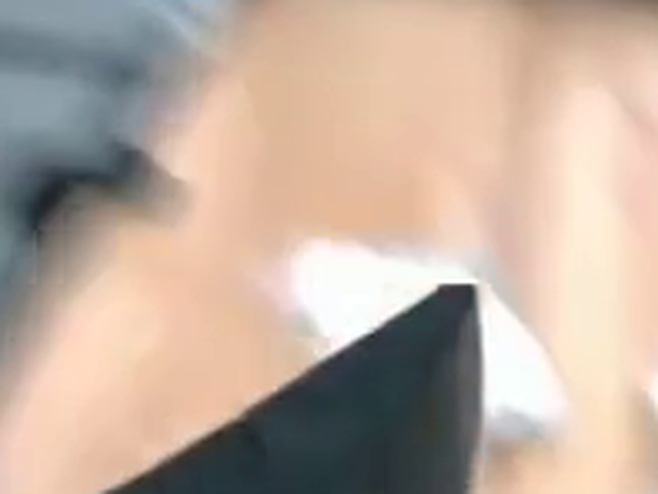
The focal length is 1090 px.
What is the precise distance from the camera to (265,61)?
0.555 metres

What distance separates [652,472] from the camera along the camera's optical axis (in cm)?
35.8

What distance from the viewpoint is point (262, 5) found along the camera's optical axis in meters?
0.598

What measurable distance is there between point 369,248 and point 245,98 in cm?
12.4

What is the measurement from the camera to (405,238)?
45.3cm

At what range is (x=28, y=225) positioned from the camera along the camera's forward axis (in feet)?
1.526

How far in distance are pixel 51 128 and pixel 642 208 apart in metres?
0.261

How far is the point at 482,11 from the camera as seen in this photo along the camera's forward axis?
0.592 metres

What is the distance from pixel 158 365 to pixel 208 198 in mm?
91

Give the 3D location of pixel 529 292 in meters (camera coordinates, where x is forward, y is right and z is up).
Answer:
(0.427, 0.079, -0.018)

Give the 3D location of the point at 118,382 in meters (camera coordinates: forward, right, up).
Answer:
(0.404, -0.068, -0.045)

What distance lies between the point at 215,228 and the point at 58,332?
73 millimetres

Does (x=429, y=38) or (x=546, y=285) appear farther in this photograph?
(x=429, y=38)

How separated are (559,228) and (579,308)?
4.9 cm

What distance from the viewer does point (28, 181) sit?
0.484 m

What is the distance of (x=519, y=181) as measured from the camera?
480 millimetres

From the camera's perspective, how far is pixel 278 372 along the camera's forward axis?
402 mm

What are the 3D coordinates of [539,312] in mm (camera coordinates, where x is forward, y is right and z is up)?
(419, 82, -26)

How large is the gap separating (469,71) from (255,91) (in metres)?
0.105
